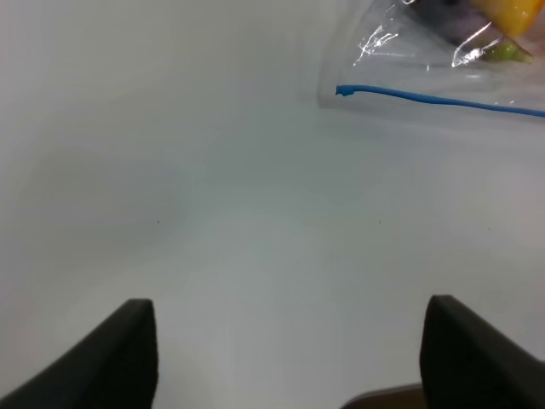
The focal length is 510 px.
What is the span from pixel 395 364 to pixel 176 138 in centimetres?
27.1

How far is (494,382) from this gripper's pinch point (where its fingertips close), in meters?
0.048

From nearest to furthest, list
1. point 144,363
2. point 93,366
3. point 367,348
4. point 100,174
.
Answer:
point 93,366, point 144,363, point 367,348, point 100,174

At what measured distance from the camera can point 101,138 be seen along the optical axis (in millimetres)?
472

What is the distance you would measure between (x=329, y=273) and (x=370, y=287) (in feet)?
0.108

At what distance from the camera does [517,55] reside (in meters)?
0.576

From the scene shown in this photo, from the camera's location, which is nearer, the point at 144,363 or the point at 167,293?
the point at 144,363

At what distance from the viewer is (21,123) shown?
476mm

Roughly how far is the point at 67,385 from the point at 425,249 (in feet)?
1.220

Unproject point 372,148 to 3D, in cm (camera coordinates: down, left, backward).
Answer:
(-5.5, -8.9, -48.4)

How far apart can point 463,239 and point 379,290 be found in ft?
0.297

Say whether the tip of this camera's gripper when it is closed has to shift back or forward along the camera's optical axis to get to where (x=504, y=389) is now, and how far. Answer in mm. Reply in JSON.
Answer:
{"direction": "back", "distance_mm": 38}

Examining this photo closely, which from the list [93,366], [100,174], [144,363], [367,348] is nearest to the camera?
[93,366]

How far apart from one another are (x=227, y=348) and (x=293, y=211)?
0.129m

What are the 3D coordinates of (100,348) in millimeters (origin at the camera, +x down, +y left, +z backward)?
(26, 33, -96)

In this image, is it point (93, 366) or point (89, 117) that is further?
point (89, 117)

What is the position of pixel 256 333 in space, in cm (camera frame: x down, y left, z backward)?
(9.1, 1.5, -37.2)

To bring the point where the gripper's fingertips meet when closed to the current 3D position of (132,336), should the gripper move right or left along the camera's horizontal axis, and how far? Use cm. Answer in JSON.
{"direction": "left", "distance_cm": 3.2}

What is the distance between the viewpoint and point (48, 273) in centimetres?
39.1

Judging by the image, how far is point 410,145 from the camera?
0.489m

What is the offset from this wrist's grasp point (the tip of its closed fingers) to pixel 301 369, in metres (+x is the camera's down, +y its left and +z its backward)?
(0.082, -0.014, -0.235)

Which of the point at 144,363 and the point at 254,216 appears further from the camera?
the point at 254,216

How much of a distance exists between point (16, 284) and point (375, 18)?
0.464 meters

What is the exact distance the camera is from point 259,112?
503 millimetres

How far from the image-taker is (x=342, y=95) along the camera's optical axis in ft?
1.719

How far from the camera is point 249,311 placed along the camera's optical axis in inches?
15.05

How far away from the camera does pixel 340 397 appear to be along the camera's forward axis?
1.147 feet
